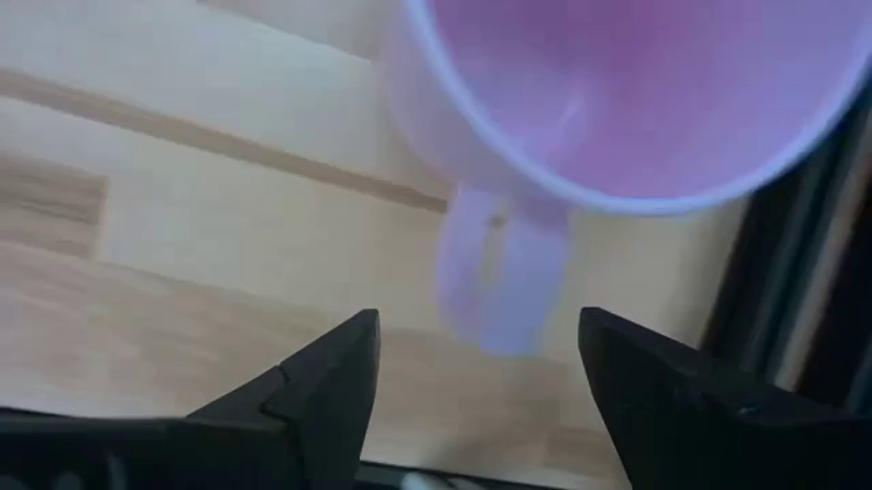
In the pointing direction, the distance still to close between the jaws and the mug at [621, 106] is 5.7 cm.
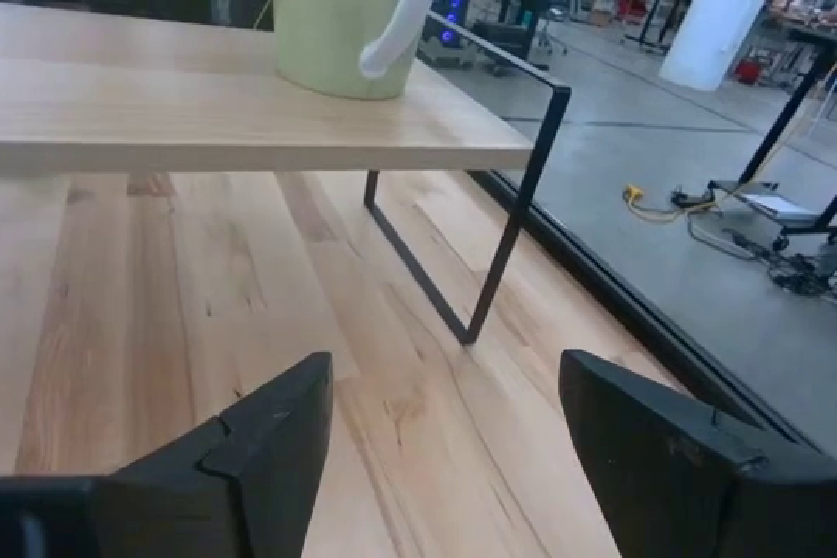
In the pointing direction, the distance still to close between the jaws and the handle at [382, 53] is 17.5 cm.
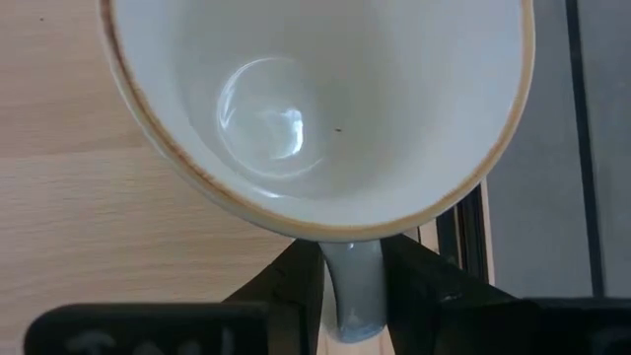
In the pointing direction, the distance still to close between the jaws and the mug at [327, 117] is 2.0 cm.
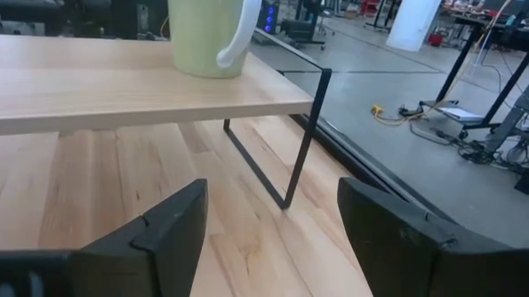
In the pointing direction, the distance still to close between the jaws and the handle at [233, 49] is 17.2 cm.
